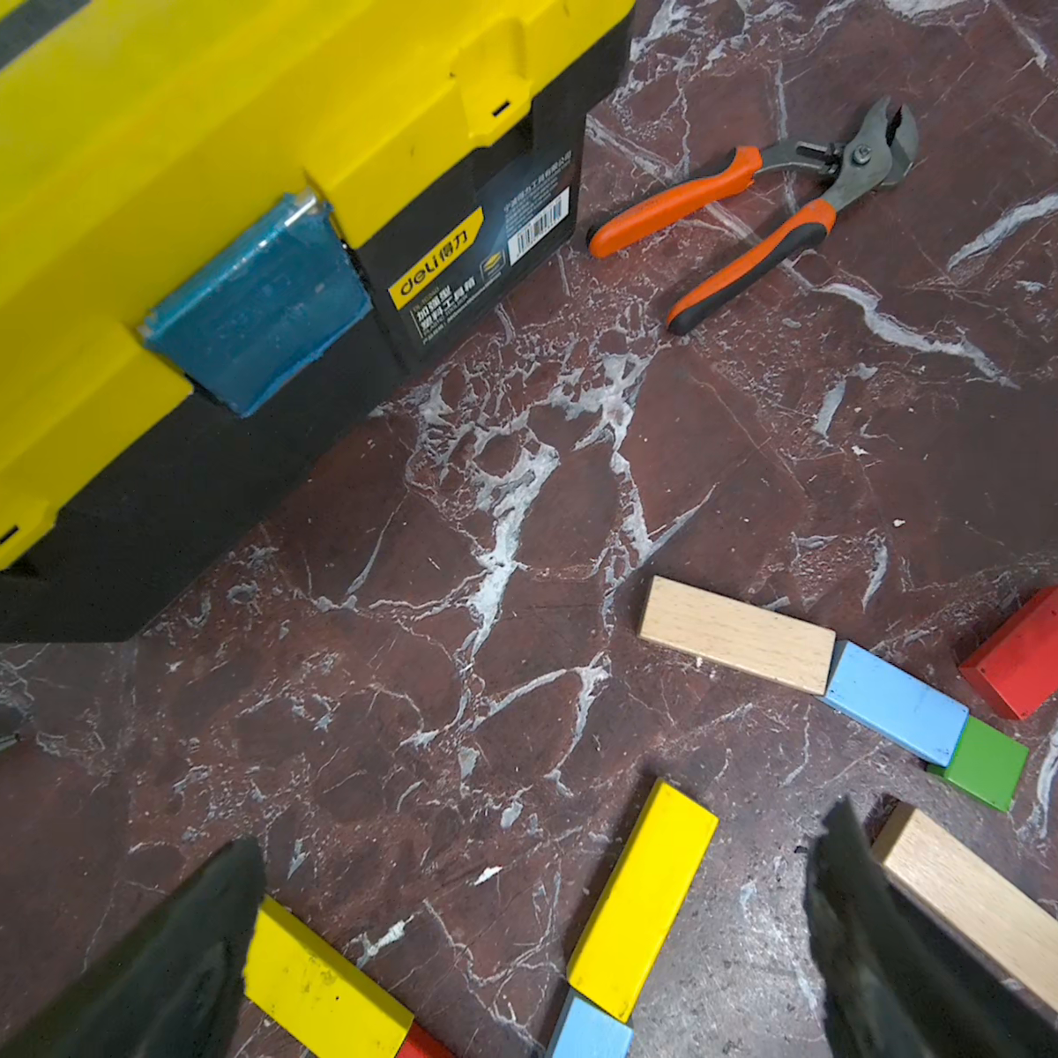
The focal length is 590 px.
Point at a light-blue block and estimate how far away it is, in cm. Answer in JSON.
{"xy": [875, 692], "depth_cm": 27.9}
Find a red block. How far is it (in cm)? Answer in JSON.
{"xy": [1017, 670], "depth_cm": 27.9}
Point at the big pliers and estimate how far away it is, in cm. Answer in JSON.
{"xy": [869, 163], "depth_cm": 33.7}
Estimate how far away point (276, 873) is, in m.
0.288
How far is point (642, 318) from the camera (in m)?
0.337
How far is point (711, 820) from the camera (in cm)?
27.1
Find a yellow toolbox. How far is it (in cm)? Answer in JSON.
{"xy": [17, 368], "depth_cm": 16.1}
